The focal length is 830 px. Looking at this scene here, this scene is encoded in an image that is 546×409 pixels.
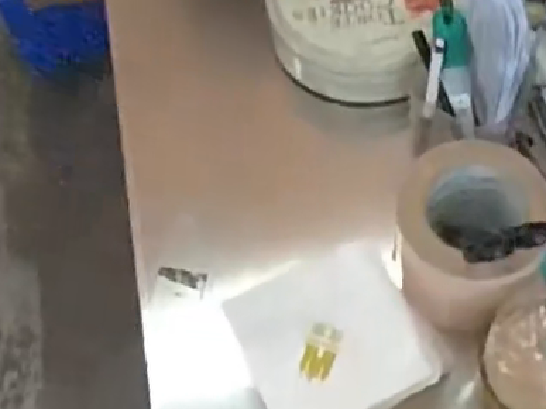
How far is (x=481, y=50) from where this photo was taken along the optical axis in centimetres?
66.6

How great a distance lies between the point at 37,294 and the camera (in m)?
1.562

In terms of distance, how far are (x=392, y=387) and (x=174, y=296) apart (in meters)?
0.218

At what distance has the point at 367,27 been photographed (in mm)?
754

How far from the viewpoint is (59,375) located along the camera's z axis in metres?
1.498

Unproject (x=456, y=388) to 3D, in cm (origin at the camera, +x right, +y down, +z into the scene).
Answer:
(15.1, 15.0, 66.3)

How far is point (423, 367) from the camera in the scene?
567 mm

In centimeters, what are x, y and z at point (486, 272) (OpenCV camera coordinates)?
(15.3, 4.9, 57.6)

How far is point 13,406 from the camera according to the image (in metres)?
1.494

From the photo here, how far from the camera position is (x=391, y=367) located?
574 millimetres

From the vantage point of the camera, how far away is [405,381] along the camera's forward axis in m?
0.569

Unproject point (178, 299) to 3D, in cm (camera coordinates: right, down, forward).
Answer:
(-7.5, 7.9, 70.7)

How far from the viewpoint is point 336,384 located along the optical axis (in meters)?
0.583
